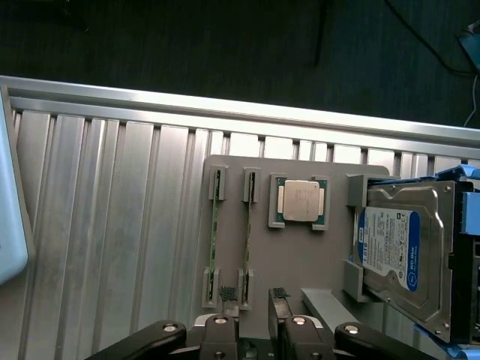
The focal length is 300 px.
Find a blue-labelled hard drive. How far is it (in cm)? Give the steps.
Position in the image: (397, 256)
Edge pixels: (416, 178), (416, 322)
Apparent size = 322 − 178 = 144 px
Real size ≈ 10.4 cm
Distance from the camera = focal length × real size / apparent size = 300 × 10.4 / 144 = 21.7 cm
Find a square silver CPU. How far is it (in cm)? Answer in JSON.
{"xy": [300, 203], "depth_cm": 31.4}
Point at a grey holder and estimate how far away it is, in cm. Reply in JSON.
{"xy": [300, 262], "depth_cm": 32.5}
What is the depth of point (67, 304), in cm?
32.4
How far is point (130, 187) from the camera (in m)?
0.332
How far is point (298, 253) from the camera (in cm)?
32.5
